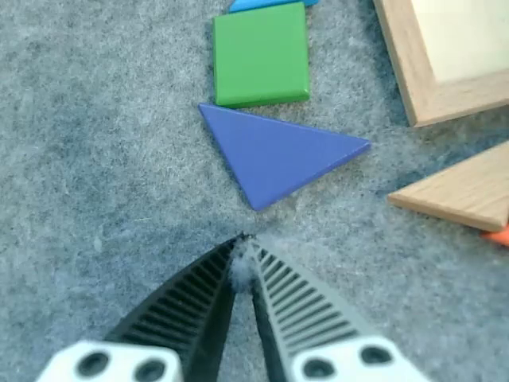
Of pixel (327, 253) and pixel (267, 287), pixel (327, 253) is lower.
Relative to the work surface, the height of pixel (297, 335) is 0.048 meters.
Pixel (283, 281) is 0.032 meters above the work surface.
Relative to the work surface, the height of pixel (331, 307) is 0.040 meters.
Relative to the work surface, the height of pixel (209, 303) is 0.037 meters.
